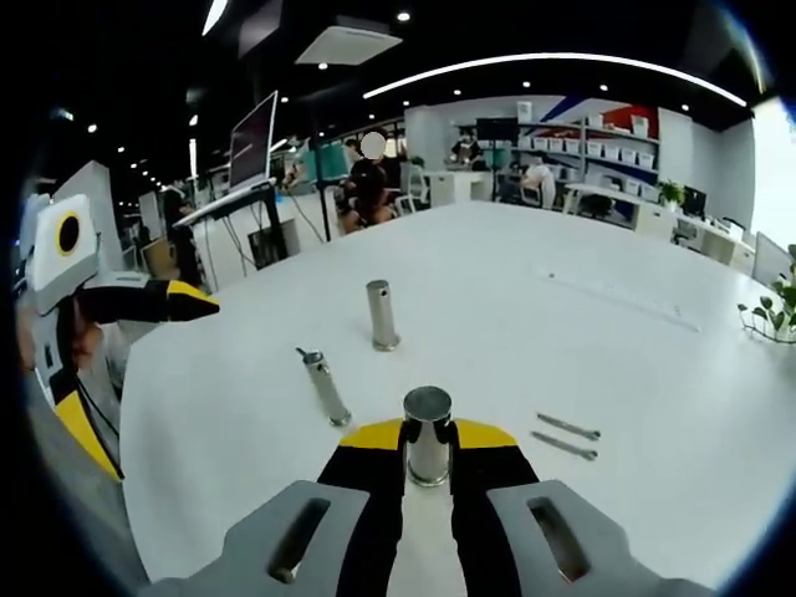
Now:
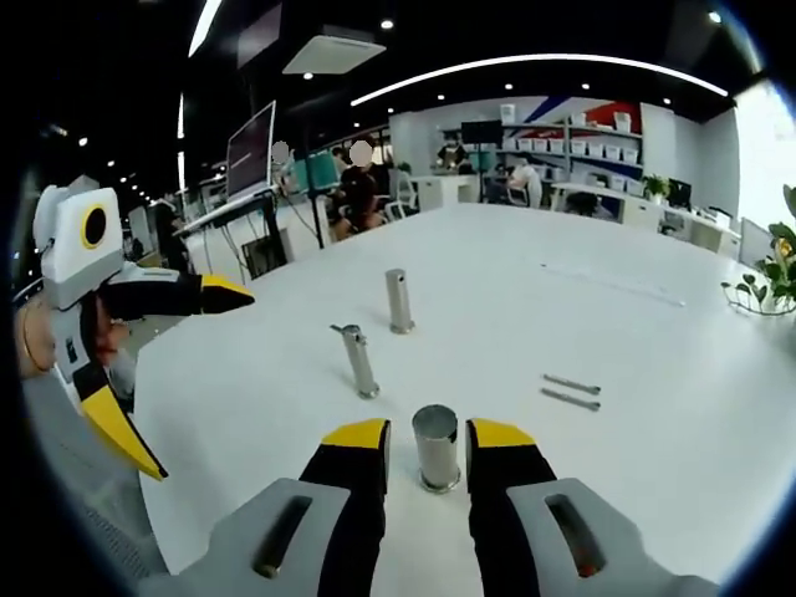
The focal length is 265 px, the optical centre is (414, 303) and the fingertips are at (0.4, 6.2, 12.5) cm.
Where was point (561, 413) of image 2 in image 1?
[554, 460]
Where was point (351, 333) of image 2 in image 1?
[313, 362]
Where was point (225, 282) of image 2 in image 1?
[191, 290]
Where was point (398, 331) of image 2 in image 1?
[381, 348]
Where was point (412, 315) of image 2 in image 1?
[396, 330]
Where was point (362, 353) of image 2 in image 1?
[327, 382]
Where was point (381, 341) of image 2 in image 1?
[362, 359]
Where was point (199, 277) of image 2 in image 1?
[166, 284]
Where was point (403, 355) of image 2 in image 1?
[385, 374]
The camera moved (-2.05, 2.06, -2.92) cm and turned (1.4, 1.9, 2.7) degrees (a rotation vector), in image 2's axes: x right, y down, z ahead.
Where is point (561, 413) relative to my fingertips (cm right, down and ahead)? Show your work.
Same point in image 1: (554, 460)
Lens distortion: too large to triangulate
Depth ≈ 16.1 cm
Right of the camera ≈ 10.9 cm
Down from the camera ≈ 8.1 cm
Offset = (right, down, depth) - fingertips = (10.9, 8.1, 16.1) - (0.4, 6.2, 12.5) = (10.5, 1.9, 3.6) cm
Between the fingers? no
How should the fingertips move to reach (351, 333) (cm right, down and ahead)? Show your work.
Same point in image 1: (313, 362)
Lens distortion: too large to triangulate
Depth ≈ 16.9 cm
Right of the camera = (x - centre x) × depth / focal length = (351 - 414) × 16.9 / 265 = -4.0 cm
Down from the camera = (y - centre y) × depth / focal length = (333 - 303) × 16.9 / 265 = 1.9 cm
Offset = (right, down, depth) - fingertips = (-4.0, 1.9, 16.9) - (0.4, 6.2, 12.5) = (-4.4, -4.3, 4.4) cm
Between the fingers? no
